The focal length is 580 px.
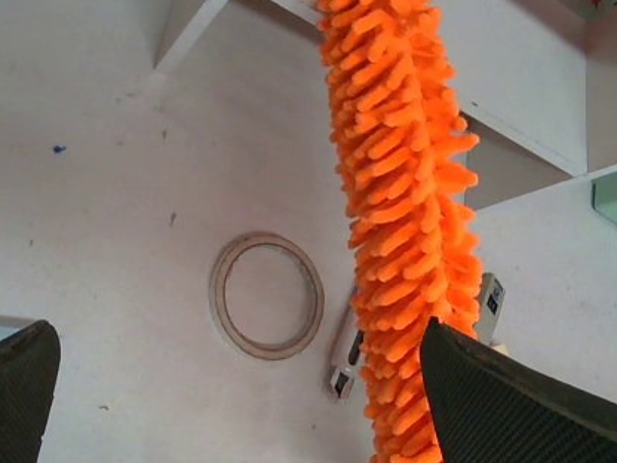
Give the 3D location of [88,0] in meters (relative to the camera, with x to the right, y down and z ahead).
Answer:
(-0.156, -0.163, 0.404)

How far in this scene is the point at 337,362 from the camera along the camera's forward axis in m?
0.442

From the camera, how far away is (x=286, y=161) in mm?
471

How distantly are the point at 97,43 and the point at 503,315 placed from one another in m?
0.432

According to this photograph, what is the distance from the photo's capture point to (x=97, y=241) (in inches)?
14.44

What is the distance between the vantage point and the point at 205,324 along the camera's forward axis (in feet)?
1.300

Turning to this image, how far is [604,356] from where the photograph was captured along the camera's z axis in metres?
0.653

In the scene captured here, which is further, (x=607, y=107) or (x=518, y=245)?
(x=518, y=245)

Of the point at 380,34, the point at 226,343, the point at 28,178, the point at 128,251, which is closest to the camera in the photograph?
the point at 380,34

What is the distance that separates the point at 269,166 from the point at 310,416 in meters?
0.193

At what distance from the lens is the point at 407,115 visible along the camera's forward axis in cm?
30.1

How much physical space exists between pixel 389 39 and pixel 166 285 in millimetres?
207

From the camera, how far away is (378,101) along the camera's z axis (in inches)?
12.06

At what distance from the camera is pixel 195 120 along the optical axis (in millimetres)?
431

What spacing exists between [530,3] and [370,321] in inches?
12.39

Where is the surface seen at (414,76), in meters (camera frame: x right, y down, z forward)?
(0.053, -0.079, 0.309)

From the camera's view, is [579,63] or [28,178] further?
[579,63]

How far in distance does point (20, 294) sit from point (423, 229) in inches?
9.25

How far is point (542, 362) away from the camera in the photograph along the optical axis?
1.941 ft

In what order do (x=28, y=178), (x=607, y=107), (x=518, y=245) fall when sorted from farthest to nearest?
(x=518, y=245)
(x=607, y=107)
(x=28, y=178)

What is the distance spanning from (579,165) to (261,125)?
0.249 m

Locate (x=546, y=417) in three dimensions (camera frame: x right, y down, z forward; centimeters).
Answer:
(3.4, 2.7, 8.7)

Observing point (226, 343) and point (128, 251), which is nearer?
point (128, 251)
